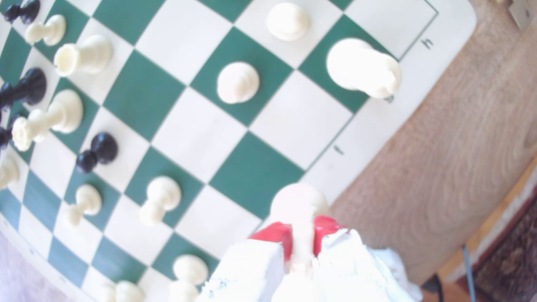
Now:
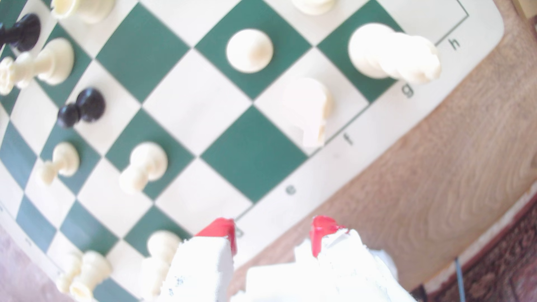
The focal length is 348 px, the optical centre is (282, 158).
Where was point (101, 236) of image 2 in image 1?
[130, 266]
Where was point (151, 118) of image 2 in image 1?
[160, 154]
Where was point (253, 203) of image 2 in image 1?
[262, 220]
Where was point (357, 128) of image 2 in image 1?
[345, 139]
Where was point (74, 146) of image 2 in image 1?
[94, 187]
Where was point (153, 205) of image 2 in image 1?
[174, 232]
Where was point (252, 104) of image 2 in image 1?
[248, 130]
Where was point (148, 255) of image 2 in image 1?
[176, 279]
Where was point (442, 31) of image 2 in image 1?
[414, 33]
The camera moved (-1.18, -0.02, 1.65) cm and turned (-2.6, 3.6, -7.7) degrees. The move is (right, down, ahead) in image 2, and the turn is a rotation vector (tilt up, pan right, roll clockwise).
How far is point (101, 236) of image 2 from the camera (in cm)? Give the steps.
In image 1: (130, 266)
Lens distortion: too large to triangulate
Estimated depth ≈ 17.6 cm
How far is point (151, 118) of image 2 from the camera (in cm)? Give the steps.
In image 1: (160, 154)
Lens distortion: too large to triangulate
Estimated depth ≈ 15.2 cm
